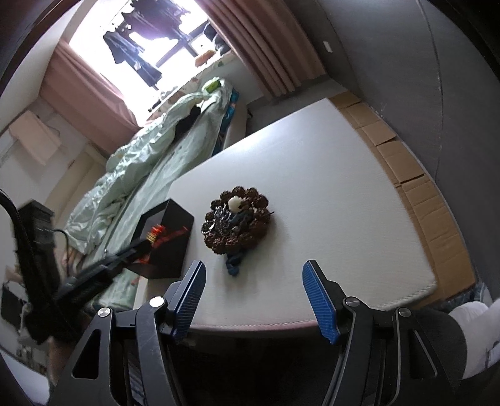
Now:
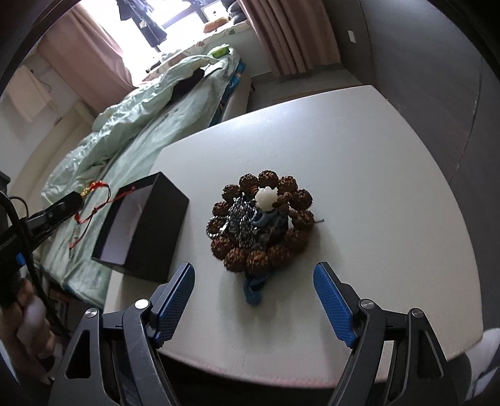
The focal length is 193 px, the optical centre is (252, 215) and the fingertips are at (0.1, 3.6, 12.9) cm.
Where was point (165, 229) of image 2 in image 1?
[177, 238]
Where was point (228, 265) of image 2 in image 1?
[214, 249]
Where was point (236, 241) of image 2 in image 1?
[219, 234]
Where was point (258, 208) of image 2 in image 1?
[231, 210]
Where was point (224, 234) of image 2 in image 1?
[212, 231]
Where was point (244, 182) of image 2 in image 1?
[222, 196]
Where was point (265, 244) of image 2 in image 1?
[237, 233]
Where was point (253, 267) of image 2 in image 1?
[228, 246]
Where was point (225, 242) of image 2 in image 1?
[212, 235]
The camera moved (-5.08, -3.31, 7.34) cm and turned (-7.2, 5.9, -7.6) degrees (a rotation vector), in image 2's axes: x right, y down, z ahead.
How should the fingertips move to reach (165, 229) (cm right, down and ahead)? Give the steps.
In image 1: (177, 238)
Lens distortion: small
Without the rotation = (177, 238) rotated by (7.2, -5.9, 7.6) degrees = (153, 202)
Parallax in y = 202 − 229 = -27 px
Pixels from centre = 202 − 215 = -13 px
Depth = (focal length × move down − pixels from centre × move ahead) ÷ parallax = (193 × (-3.31) − (-13) × 7.34) ÷ (-27) = (-638.83 − (-95.42)) ÷ (-27) = -543.41 ÷ (-27) = 20.1 cm
Right of the camera ≈ -9.7 cm
Down from the camera ≈ 1.6 cm
Offset = (right, down, depth) − fingertips = (-9.7, 1.6, 20.1) − (0.1, 3.6, 12.9) = (-9.8, -2.0, 7.2) cm
Is that point where the fingertips would close? no
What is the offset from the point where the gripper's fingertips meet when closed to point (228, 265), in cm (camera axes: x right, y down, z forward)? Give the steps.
In image 1: (214, 249)
Lens distortion: small
Without the rotation = (214, 249) rotated by (7.2, -5.9, 7.6) degrees = (191, 218)
Parallax in y = 218 − 265 = -47 px
Pixels from centre = 218 − 215 = 3 px
Depth = (focal length × move down − pixels from centre × move ahead) ÷ parallax = (193 × (-3.31) − 3 × 7.34) ÷ (-47) = (-638.83 − 22.02) ÷ (-47) = -660.85 ÷ (-47) = 14.1 cm
Right of the camera ≈ -1.8 cm
Down from the camera ≈ 3.8 cm
Offset = (right, down, depth) − fingertips = (-1.8, 3.8, 14.1) − (0.1, 3.6, 12.9) = (-1.9, 0.2, 1.2) cm
Is that point where the fingertips would close? maybe
